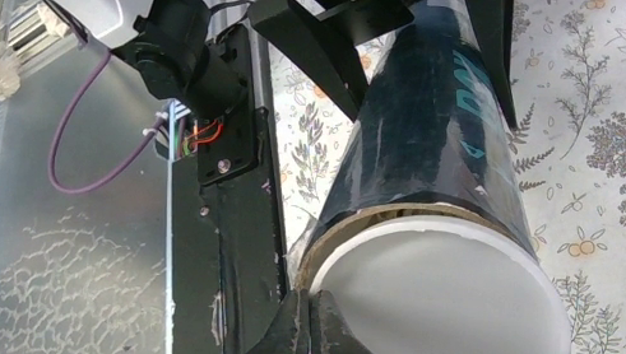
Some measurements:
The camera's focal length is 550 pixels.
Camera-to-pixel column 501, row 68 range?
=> roughly 10.8 inches
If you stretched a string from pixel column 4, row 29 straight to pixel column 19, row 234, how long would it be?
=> roughly 18.6 inches
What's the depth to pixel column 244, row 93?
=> roughly 23.2 inches
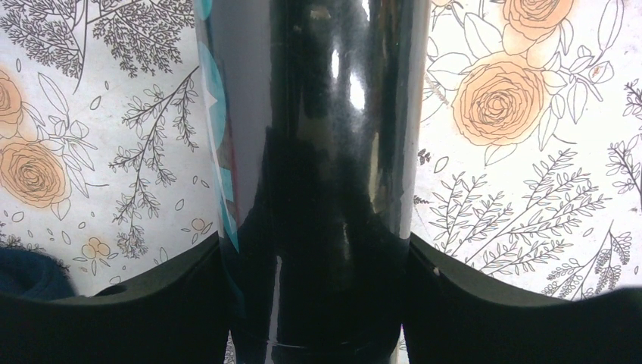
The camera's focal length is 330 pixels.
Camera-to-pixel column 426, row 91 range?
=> roughly 5.6 inches
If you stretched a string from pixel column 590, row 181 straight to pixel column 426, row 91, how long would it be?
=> roughly 3.6 inches
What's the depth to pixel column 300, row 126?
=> roughly 2.8 inches
